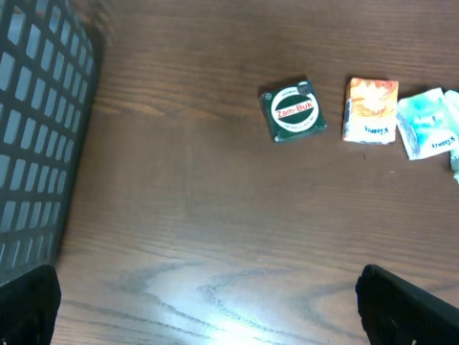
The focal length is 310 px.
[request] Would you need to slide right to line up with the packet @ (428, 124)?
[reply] Yes.
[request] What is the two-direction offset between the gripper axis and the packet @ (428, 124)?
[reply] Aligning the claw with the packet @ (428, 124) in the gripper frame takes 25.6 cm to the right and 3.2 cm down.
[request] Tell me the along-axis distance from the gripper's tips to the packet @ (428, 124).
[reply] For the fingertips to be even with the packet @ (428, 124), the arm must advance 27.0 cm.
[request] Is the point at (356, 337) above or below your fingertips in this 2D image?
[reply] In the 2D image, the point at (356, 337) is below the fingertips.
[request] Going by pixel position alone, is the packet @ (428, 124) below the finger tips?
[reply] No.
